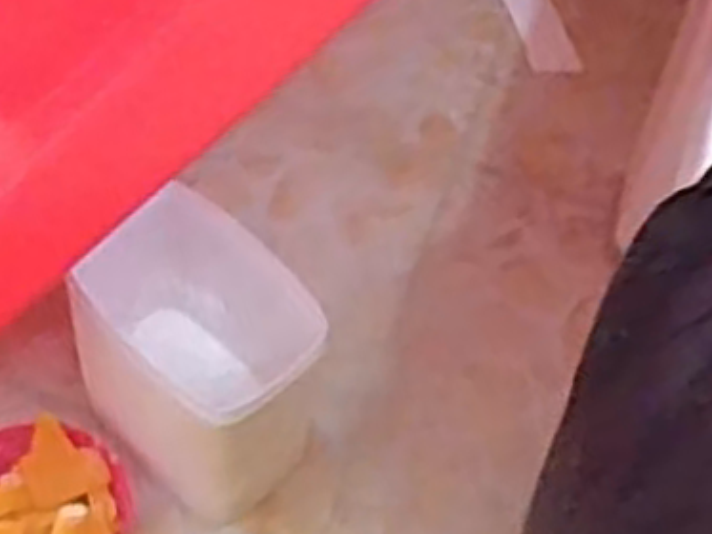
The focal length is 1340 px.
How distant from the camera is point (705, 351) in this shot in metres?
0.478

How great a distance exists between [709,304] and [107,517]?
0.470 metres

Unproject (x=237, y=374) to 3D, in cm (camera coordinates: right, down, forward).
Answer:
(-7.9, 7.2, 89.1)

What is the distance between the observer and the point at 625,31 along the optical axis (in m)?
1.165

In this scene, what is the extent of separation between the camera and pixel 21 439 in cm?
83.4

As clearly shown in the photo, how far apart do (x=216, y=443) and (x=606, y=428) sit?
35.7 centimetres

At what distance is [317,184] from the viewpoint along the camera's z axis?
1.001 m

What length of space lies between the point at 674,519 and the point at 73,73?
0.578 m

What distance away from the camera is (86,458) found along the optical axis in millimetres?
841

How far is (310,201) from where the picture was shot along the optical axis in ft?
3.265

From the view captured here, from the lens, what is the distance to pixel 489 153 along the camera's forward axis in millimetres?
1030

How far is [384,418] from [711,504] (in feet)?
1.589

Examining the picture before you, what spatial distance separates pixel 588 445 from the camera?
51.2 centimetres

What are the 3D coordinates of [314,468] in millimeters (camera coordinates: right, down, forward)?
(-28, 132, 881)

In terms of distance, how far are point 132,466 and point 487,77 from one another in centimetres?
42.6

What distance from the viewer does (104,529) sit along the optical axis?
0.832m

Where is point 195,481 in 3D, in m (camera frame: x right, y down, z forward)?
(-0.101, 0.135, 0.843)
